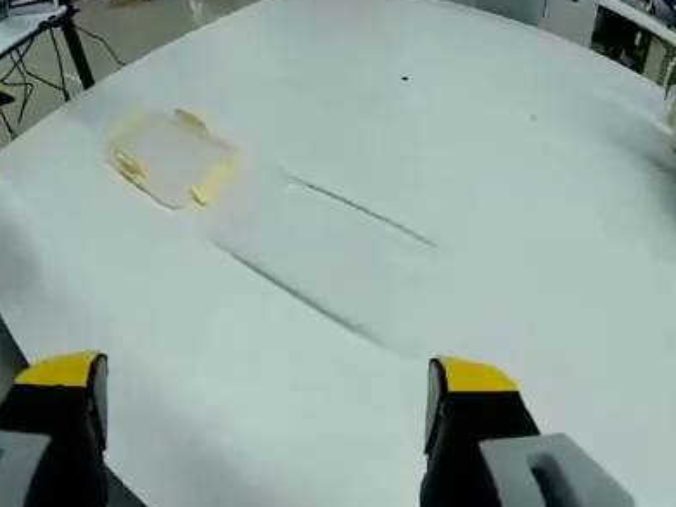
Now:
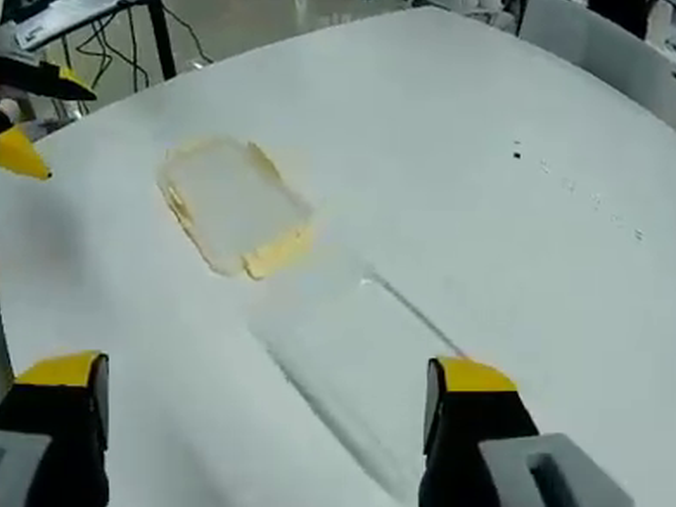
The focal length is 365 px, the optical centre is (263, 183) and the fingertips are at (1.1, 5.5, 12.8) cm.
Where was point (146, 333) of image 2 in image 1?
[121, 268]
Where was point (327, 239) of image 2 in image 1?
[254, 164]
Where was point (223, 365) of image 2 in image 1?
[194, 273]
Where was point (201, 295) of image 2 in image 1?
[159, 228]
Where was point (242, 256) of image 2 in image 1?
[190, 190]
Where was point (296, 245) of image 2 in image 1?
[230, 173]
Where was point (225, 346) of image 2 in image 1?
[191, 258]
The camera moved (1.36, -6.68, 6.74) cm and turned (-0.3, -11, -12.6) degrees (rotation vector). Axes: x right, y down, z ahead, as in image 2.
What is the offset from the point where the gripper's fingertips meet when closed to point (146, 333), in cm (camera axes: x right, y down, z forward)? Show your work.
In image 1: (121, 268)
Lens distortion: too large to triangulate
Depth by eye ≈ 26.3 cm
Right of the camera ≈ -9.4 cm
Down from the camera ≈ 11.9 cm
Offset = (right, down, depth) − fingertips = (-9.4, 11.9, 26.3) − (1.1, 5.5, 12.8) = (-10.5, 6.4, 13.5) cm
Between the fingers? no
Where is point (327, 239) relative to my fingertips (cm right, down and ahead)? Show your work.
In image 1: (254, 164)
Lens distortion: small
Corrected for the turn = (254, 164) rotated by (0.3, 11, 12.6) degrees = (329, 168)
Disparity in y = 168 − 239 = -71 px
Pixels from centre = 168 − 183 = -15 px
Depth = (focal length × move down − pixels from centre × move ahead) / disparity = (365 × (-6.68) − (-15) × 6.74) / (-71) = (-2438.2 − (-101.1)) / (-71) = -2337.1 / (-71) = 32.9 cm
Right of the camera ≈ 5.9 cm
Down from the camera ≈ 5.2 cm
Offset = (right, down, depth) − fingertips = (5.9, 5.2, 32.9) − (1.1, 5.5, 12.8) = (4.8, -0.3, 20.1) cm
Between the fingers? no
